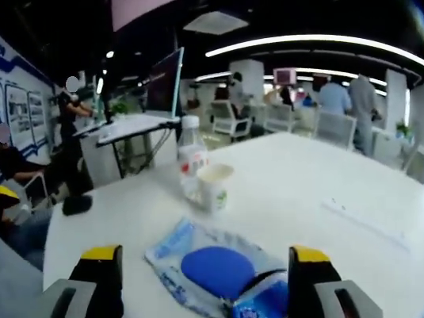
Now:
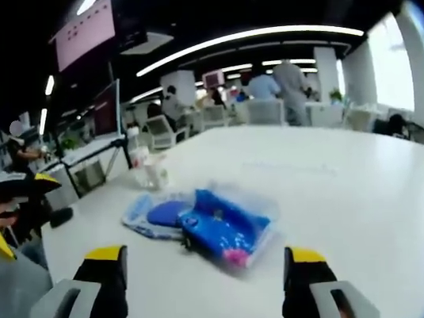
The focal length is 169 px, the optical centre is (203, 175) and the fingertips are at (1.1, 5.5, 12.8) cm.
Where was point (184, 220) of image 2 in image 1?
[239, 313]
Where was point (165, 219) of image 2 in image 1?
[207, 278]
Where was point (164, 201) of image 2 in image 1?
[213, 242]
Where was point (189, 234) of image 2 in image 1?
out of view
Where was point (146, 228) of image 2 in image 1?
[176, 284]
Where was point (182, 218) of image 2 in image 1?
[237, 309]
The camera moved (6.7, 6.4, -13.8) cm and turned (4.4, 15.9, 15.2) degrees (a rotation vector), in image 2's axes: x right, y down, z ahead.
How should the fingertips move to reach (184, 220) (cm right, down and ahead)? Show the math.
Match in image 1: (239, 313)
Lens distortion: too large to triangulate
Depth by eye ≈ 25.8 cm
Right of the camera ≈ -3.0 cm
Down from the camera ≈ 7.2 cm
From the fingertips = (right, down, depth) - fingertips = (-3.0, 7.2, 25.8) - (1.1, 5.5, 12.8) = (-4.1, 1.7, 13.0) cm
Is that point where the fingertips would close? no
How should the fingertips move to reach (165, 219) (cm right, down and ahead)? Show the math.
Match in image 1: (207, 278)
Lens distortion: too large to triangulate
Depth by eye ≈ 31.3 cm
Right of the camera ≈ -7.3 cm
Down from the camera ≈ 8.5 cm
From the fingertips = (right, down, depth) - fingertips = (-7.3, 8.5, 31.3) - (1.1, 5.5, 12.8) = (-8.4, 3.0, 18.5) cm
Is that point where the fingertips would close? no
